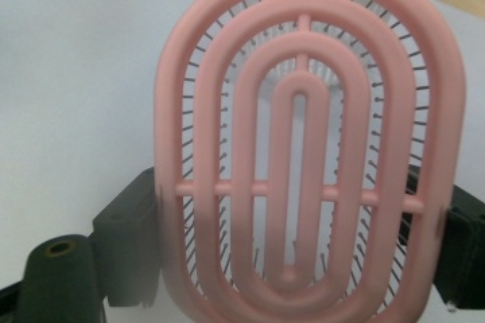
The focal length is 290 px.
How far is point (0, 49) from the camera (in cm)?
31.2
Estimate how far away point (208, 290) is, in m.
0.079
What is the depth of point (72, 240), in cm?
6.4
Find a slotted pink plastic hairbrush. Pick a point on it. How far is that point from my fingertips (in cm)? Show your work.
Where the fingertips would meet: at (280, 178), depth ≈ 11.2 cm
Slotted pink plastic hairbrush: at (311, 86), depth ≈ 7.2 cm
Ahead = object depth − fingertip depth = 7.2 − 11.2 = -4.0 cm
Right of the fingertips ≈ 0.5 cm
Down from the fingertips ≈ -2.5 cm
Total distance = √(ahead² + right² + down²) = √((-4.0)² + 0.5² + (-2.5)²) = 4.7 cm
